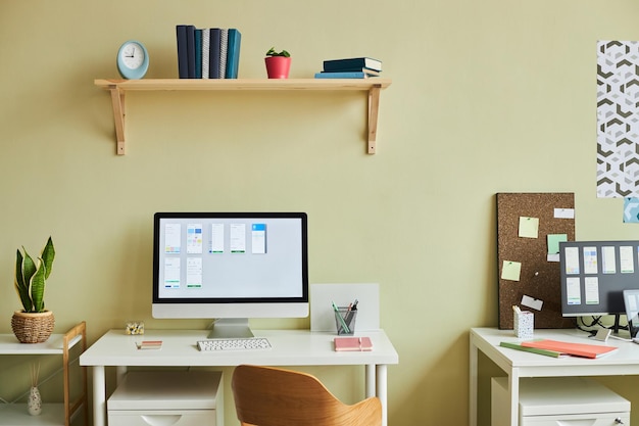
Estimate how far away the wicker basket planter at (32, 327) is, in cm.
269.3
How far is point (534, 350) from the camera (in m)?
2.609
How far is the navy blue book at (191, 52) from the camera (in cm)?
271.3
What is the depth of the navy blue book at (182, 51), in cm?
271.7
